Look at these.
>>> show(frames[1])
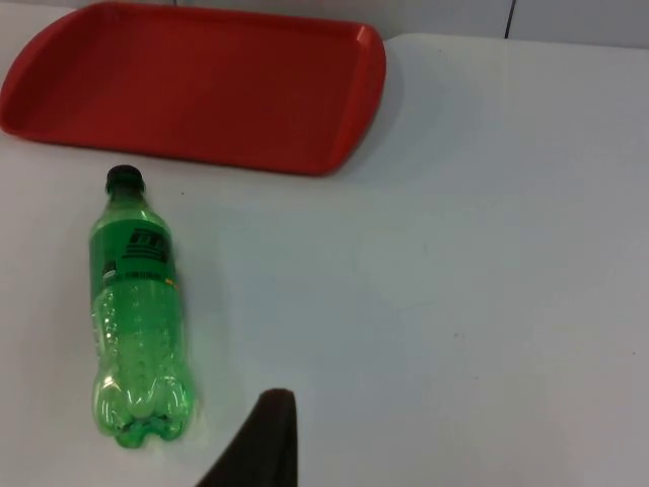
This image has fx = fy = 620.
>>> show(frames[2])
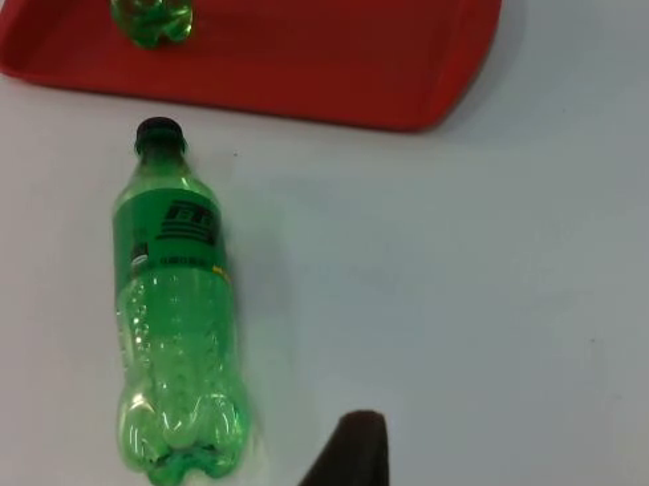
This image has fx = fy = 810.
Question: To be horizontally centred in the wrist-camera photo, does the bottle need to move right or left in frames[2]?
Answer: Right

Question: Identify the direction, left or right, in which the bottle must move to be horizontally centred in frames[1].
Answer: Right

